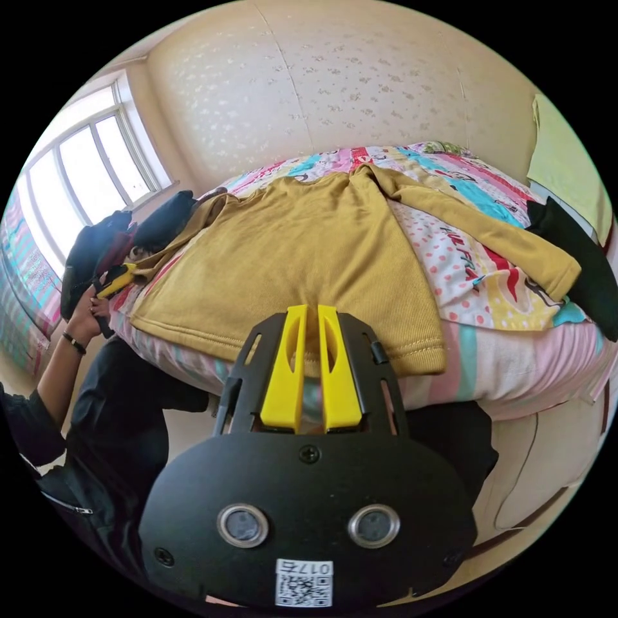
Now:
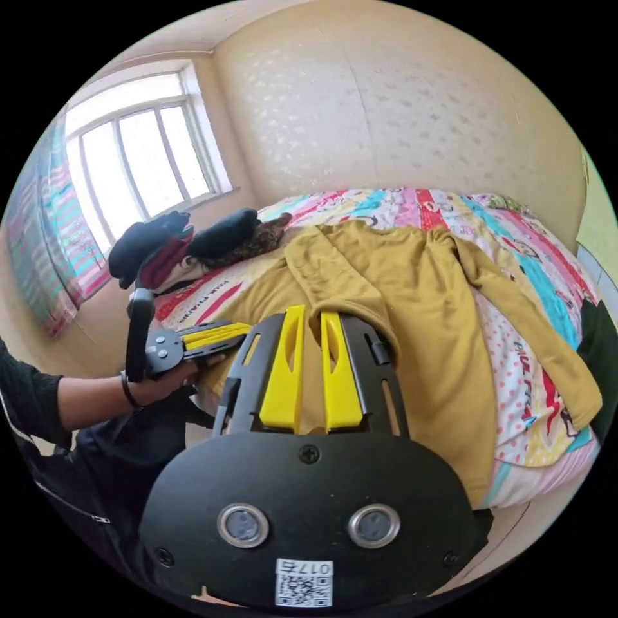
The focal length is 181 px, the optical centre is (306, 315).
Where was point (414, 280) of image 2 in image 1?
[332, 206]
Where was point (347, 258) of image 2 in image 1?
[274, 207]
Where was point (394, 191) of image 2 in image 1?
[331, 153]
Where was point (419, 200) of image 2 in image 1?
[353, 156]
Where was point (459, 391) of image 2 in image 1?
[375, 263]
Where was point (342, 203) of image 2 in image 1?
[277, 172]
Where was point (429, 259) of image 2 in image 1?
[350, 189]
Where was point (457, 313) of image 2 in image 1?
[370, 215]
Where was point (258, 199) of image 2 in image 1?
[198, 186]
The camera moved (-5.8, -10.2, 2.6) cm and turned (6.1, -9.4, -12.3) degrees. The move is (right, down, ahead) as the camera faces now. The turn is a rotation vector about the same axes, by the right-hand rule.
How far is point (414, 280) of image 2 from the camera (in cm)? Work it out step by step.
Same point in image 1: (332, 206)
Lens distortion: too large to triangulate
Estimated depth ≈ 31.7 cm
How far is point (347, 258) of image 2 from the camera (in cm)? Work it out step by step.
Same point in image 1: (274, 207)
Lens distortion: too large to triangulate
Estimated depth ≈ 43.8 cm
